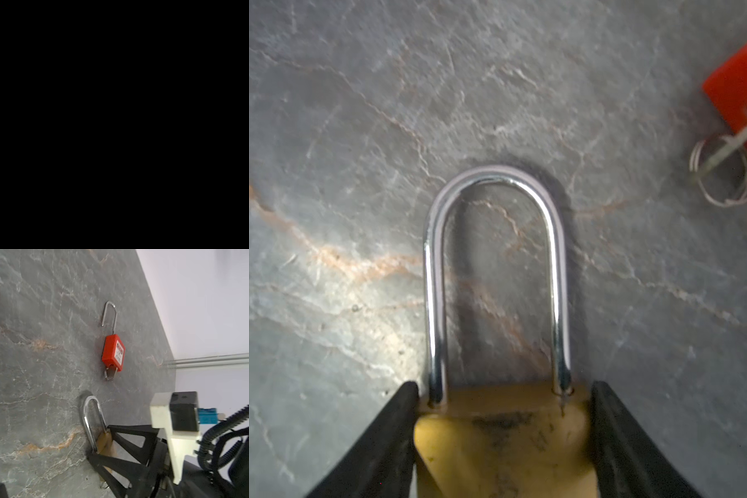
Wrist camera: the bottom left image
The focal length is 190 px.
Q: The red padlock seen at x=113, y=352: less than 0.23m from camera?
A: No.
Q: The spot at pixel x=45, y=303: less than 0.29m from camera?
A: Yes.
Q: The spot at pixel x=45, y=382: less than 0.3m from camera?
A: Yes.
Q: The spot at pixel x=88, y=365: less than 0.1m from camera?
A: No.
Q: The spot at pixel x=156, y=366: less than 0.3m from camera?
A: No.
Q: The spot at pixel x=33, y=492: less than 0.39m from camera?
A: Yes.
